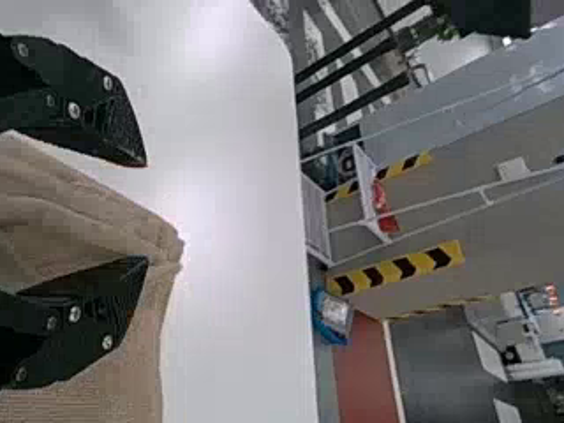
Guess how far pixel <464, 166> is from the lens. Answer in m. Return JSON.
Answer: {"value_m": 2.15}
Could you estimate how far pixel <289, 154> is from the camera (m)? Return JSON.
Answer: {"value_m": 0.62}
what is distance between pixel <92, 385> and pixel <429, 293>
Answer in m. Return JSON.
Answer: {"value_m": 2.41}
